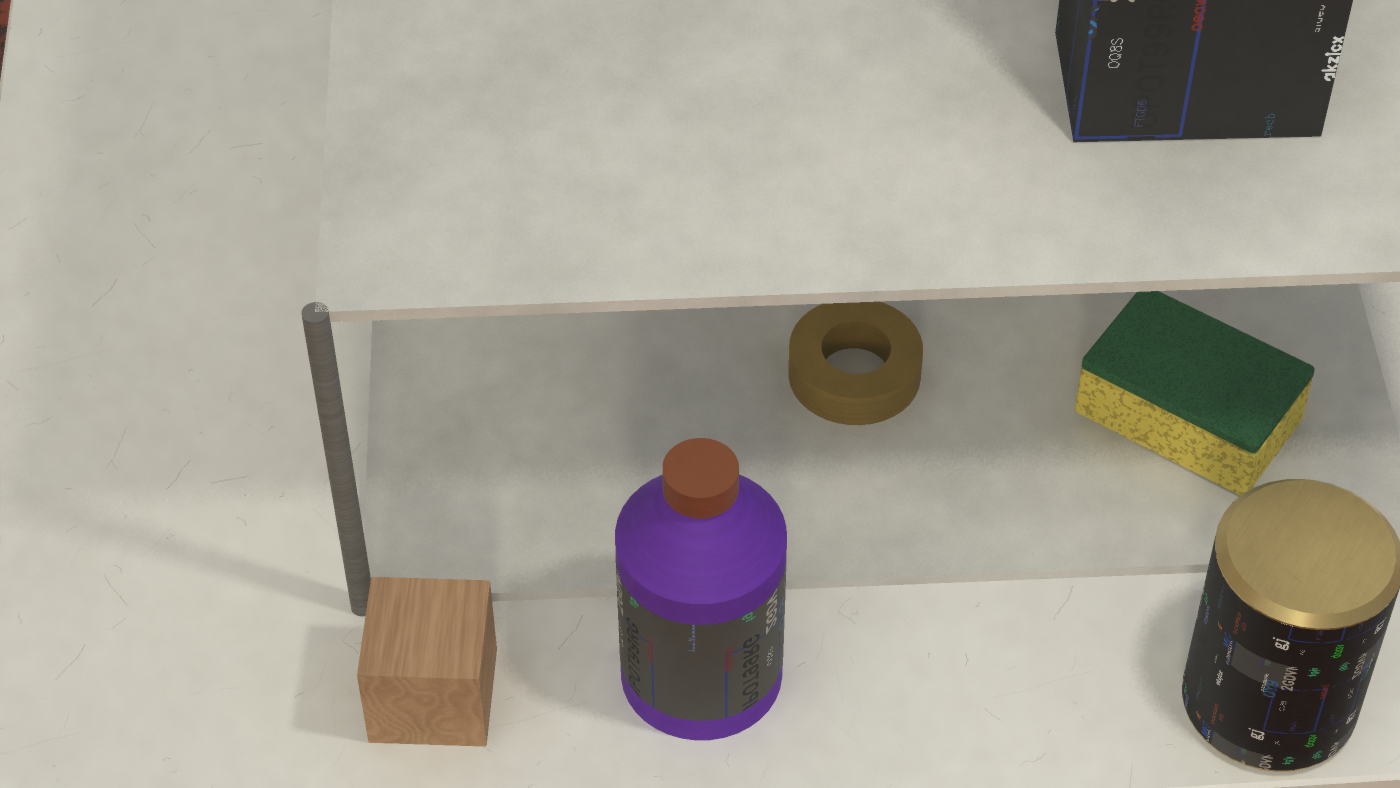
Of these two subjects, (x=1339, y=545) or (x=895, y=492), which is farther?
(x=895, y=492)

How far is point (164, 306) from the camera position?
1325 millimetres

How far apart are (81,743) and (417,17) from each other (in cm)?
33.7

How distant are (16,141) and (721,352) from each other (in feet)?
1.259

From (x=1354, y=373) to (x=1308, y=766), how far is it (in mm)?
220

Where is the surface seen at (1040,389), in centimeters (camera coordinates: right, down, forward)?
(15.7, -0.2, 128.2)

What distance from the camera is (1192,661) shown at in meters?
1.149

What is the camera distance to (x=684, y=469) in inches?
42.52

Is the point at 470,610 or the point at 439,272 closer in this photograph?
the point at 439,272

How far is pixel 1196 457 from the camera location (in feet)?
4.067

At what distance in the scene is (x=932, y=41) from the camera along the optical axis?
3.810ft

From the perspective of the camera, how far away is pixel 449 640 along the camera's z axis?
3.734 feet

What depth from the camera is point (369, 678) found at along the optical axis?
44.43 inches

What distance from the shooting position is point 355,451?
1.267 meters

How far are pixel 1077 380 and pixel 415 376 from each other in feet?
1.007

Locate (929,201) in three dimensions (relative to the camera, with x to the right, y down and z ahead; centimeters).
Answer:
(9.1, -7.6, 110.1)

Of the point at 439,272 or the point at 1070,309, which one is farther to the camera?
the point at 1070,309
